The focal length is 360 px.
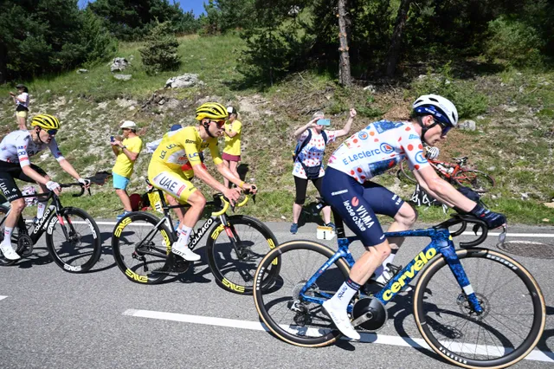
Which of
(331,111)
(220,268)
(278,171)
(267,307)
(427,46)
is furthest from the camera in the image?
(427,46)

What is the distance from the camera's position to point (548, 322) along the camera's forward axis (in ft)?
11.2

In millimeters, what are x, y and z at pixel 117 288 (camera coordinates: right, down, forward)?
(-2051, 1329, 4676)

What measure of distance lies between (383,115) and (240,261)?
30.1 ft

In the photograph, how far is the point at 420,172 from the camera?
2951 mm

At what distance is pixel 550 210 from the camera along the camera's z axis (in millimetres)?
7070

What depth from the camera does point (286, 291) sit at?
13.5ft

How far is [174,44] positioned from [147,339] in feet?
61.6

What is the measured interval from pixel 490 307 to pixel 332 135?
411 cm

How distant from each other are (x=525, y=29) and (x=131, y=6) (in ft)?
123

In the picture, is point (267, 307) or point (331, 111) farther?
point (331, 111)

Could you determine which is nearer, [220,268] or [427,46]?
[220,268]

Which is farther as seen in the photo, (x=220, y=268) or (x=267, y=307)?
(x=220, y=268)

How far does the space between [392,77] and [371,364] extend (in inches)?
519

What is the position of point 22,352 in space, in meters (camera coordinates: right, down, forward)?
(-2.34, 1.54, 3.34)

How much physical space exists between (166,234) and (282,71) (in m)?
12.4

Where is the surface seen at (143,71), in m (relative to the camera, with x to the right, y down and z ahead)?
(-7.10, -6.00, 19.33)

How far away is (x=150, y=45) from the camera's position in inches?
747

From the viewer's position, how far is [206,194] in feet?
31.2

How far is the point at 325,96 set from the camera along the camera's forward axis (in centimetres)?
1357

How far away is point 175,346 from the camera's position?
335 cm

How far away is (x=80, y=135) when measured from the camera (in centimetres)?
1457

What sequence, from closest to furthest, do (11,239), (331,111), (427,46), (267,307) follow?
(267,307), (11,239), (331,111), (427,46)
